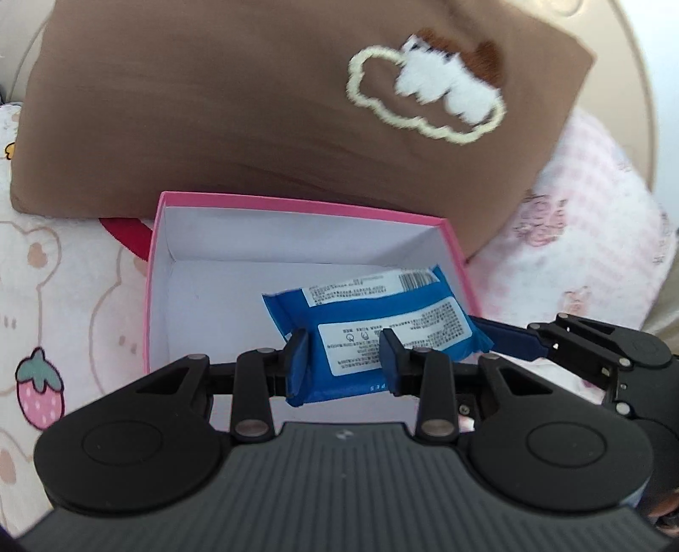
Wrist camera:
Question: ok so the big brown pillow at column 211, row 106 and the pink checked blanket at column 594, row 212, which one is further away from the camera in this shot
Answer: pink checked blanket

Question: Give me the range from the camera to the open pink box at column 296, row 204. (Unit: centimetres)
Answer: 26.6

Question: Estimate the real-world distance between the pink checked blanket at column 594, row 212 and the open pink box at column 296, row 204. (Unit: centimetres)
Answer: 39.4

